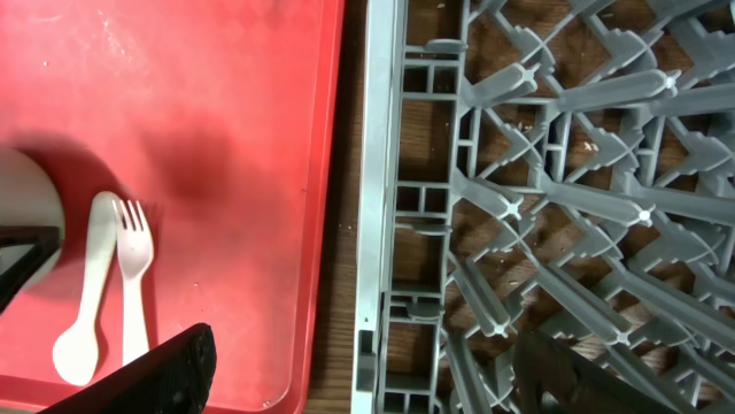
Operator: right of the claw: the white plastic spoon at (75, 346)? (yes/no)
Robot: no
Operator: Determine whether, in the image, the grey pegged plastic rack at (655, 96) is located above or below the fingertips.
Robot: above
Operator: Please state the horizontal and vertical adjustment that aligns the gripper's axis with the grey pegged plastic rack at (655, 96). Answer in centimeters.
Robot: right: 11.4, up: 5.0
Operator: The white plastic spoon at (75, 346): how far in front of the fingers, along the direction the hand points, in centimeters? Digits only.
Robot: 13.5
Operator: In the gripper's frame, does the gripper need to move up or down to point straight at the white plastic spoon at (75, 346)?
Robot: down
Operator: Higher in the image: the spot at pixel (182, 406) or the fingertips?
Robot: the fingertips
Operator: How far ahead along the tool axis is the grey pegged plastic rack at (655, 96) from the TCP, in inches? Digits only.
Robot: 3.1
